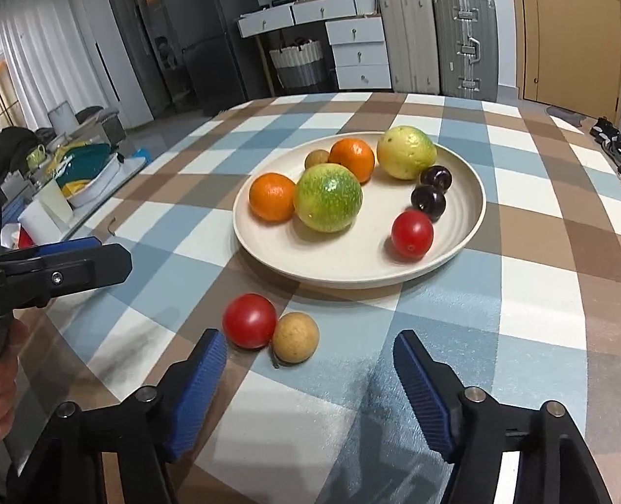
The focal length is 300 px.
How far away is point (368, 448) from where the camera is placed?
119mm

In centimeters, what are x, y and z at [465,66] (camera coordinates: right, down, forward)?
(85.8, -103.8, 126.9)

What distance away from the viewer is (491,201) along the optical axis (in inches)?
8.84

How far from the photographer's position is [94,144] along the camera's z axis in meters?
0.705

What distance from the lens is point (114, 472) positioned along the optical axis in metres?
0.116

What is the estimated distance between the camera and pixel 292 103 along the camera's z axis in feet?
1.700

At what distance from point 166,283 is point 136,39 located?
3.113 metres

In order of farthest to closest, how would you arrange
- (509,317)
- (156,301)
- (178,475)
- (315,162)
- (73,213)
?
(73,213) > (315,162) > (156,301) > (509,317) > (178,475)

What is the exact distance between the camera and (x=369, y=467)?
0.112m

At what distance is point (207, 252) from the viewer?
24.4 cm

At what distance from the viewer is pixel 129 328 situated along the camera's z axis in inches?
7.85

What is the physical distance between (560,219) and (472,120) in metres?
0.221

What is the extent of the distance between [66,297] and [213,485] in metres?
0.263

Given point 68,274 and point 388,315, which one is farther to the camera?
point 388,315

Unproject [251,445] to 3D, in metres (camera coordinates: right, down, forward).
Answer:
(-0.030, 0.099, 0.128)

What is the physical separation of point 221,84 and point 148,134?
1062mm

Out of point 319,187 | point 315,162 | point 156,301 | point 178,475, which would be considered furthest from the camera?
point 315,162

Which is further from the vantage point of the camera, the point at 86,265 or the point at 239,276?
the point at 239,276

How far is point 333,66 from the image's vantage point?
1.729 metres

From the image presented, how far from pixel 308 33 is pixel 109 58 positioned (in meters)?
2.233

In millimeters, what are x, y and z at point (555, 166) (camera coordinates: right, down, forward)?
(279, -99, 248)

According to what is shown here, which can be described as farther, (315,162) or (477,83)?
(477,83)

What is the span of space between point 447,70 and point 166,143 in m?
2.060
